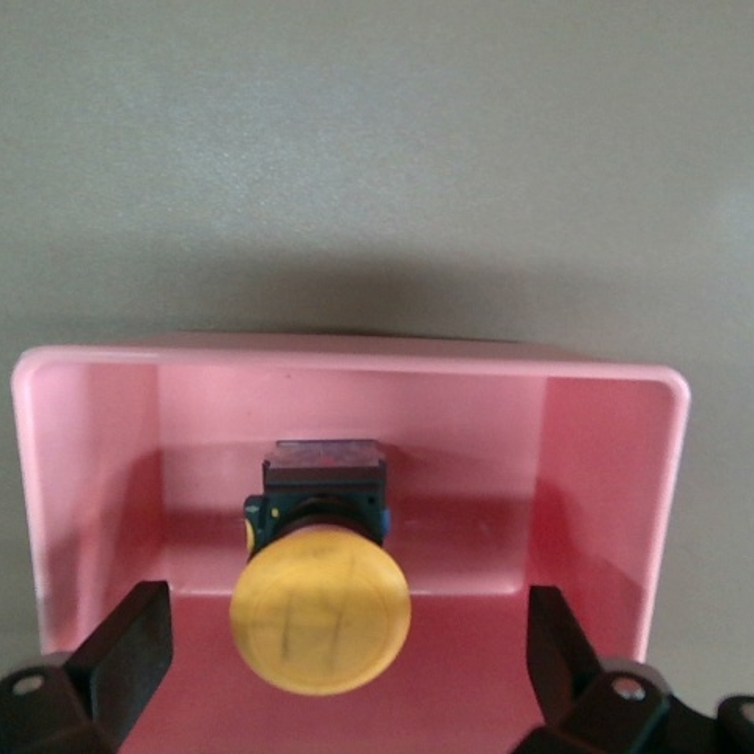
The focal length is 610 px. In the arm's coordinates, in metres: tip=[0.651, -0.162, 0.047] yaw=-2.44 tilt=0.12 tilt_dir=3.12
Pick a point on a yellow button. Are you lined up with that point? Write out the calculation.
Yellow button: pixel (319, 603)
Going straight down, the gripper lands at: (355, 600)
Offset right in the image: about -0.008 m
Offset up in the image: about 0.022 m
Image right, in the arm's axes = (cos(yaw), sin(yaw)) = (cos(-2.44), sin(-2.44)) = (-0.764, -0.645)
Image up, in the arm's axes = (-sin(yaw), cos(yaw)) = (0.645, -0.764)
Move = offset right * image right + offset up * image up = -0.008 * (-0.764, -0.645) + 0.022 * (0.645, -0.764) = (0.020, -0.012) m
Target = tip + move = (0.651, -0.162) + (0.020, -0.012) = (0.671, -0.174) m
Distance to move = sqrt(0.020^2 + (-0.012)^2) = 0.023 m
Lined up (within 0.02 m)? 0.023 >= 0.02, so no
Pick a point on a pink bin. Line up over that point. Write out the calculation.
Pink bin: pixel (533, 459)
Going straight down, the gripper lands at: (355, 600)
Offset right in the image: about 0.064 m
Offset up in the image: about 0.022 m
Image right, in the arm's axes = (cos(yaw), sin(yaw)) = (cos(-2.44), sin(-2.44)) = (-0.764, -0.645)
Image up, in the arm's axes = (-sin(yaw), cos(yaw)) = (0.645, -0.764)
Move = offset right * image right + offset up * image up = 0.064 * (-0.764, -0.645) + 0.022 * (0.645, -0.764) = (-0.035, -0.058) m
Target = tip + move = (0.651, -0.162) + (-0.035, -0.058) = (0.616, -0.220) m
Distance to move = sqrt((-0.035)^2 + (-0.058)^2) = 0.068 m
Lined up to begin with (within 0.02 m)? 0.068 >= 0.02, so no
